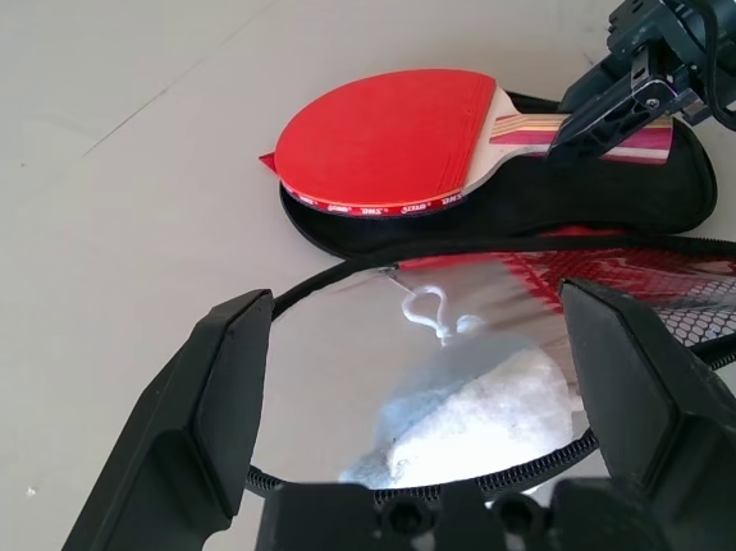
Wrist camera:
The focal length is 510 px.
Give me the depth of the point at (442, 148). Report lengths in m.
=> approx. 0.317 m
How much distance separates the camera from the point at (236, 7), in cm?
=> approx. 57.0 cm
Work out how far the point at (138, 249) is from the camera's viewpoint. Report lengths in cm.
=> approx. 35.7 cm
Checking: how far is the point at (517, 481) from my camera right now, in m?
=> approx. 0.137 m
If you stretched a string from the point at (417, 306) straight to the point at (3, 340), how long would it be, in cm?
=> approx. 26.5 cm
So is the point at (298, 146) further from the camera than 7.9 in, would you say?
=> yep
